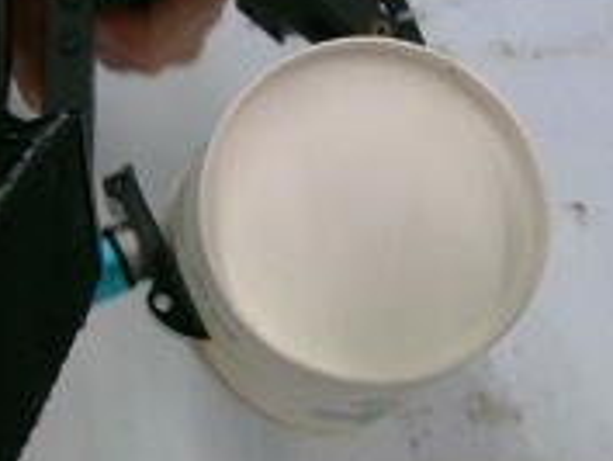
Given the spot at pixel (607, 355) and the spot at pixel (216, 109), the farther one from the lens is the spot at pixel (216, 109).
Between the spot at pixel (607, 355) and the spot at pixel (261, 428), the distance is 139mm.
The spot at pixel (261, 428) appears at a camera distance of 276mm.
